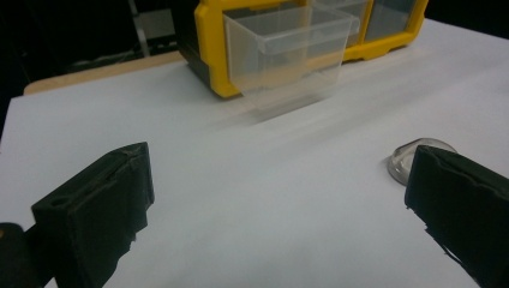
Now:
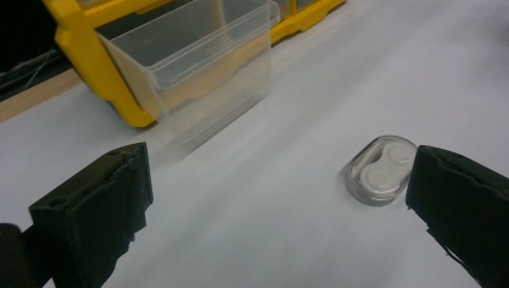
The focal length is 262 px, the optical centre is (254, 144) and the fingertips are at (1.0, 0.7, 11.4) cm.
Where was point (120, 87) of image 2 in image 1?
[222, 58]
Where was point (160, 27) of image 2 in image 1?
[263, 21]
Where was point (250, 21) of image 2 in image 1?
[337, 24]
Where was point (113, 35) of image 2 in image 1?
[234, 17]
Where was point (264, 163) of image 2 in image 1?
[319, 141]
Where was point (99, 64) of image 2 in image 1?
[215, 36]
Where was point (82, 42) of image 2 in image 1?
[212, 17]
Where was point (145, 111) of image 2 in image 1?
[232, 84]
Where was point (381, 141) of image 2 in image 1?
[423, 141]
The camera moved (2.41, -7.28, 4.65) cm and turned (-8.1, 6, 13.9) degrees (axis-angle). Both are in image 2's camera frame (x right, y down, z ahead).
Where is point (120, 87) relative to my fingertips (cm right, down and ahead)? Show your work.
In image 1: (222, 58)
Lens distortion: small
With the camera's turn undone = (222, 58) rotated by (8.1, -6, -13.9) degrees = (165, 27)
Shift in y = 27 - 87 = -60 px
Pixels from centre = 27 - 144 = -117 px
Depth = (focal length * move down - pixels from centre * move ahead) / shift = (262 * (-7.28) - (-117) * 4.65) / (-60) = (-1907.36 - (-544.05)) / (-60) = -1363.31 / (-60) = 22.7 cm
Right of the camera = (x - centre x) * depth / focal length = (120 - 254) * 22.7 / 262 = -11.6 cm
Down from the camera = (y - centre y) * depth / focal length = (87 - 144) * 22.7 / 262 = -4.9 cm
Offset = (right, down, depth) - fingertips = (-11.6, -4.9, 22.7) - (1.0, 0.7, 11.4) = (-12.6, -5.6, 11.3) cm
Between the fingers? no
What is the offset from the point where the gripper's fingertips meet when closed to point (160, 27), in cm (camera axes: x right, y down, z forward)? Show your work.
In image 1: (263, 21)
Lens distortion: small
With the camera's turn undone = (263, 21) rotated by (8.1, -6, -13.9) degrees = (198, -24)
Shift in y = -24 - 27 = -51 px
Pixels from centre = -24 - 144 = -168 px
Depth = (focal length * move down - pixels from centre * move ahead) / shift = (262 * (-7.28) - (-168) * 4.65) / (-51) = (-1907.36 - (-781.2)) / (-51) = -1126.16 / (-51) = 22.1 cm
Right of the camera ≈ -8.1 cm
Down from the camera ≈ -10.1 cm
Offset = (right, down, depth) - fingertips = (-8.1, -10.1, 22.1) - (1.0, 0.7, 11.4) = (-9.1, -10.8, 10.7) cm
Between the fingers? no
